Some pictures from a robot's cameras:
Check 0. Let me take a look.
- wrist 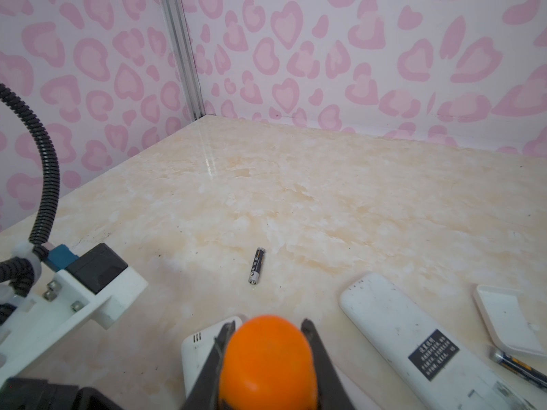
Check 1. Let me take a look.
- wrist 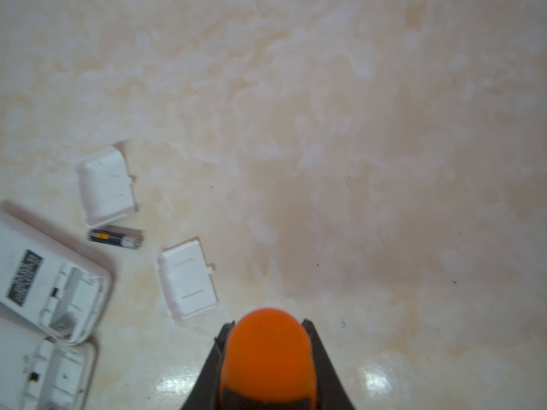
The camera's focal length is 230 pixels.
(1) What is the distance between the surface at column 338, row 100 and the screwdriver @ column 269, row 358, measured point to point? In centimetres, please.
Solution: 16.5
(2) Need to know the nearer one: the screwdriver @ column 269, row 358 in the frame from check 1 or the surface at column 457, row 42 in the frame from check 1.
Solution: screwdriver @ column 269, row 358 in the frame from check 1
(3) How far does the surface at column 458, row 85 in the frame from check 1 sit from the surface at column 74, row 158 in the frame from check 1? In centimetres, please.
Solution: 30.7
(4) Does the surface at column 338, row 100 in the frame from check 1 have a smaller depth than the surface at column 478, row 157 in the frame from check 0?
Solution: Yes.
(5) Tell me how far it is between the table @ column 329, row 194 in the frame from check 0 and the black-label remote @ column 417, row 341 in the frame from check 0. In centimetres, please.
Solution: 20.7
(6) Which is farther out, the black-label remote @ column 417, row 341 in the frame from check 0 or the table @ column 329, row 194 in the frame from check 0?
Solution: table
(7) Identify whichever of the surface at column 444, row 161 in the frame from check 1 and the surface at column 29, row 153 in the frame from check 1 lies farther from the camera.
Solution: surface at column 29, row 153 in the frame from check 1
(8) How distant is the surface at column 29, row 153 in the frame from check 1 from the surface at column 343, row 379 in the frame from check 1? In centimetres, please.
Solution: 30.9
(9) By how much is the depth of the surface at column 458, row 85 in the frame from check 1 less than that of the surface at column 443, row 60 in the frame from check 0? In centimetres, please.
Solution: 25.1
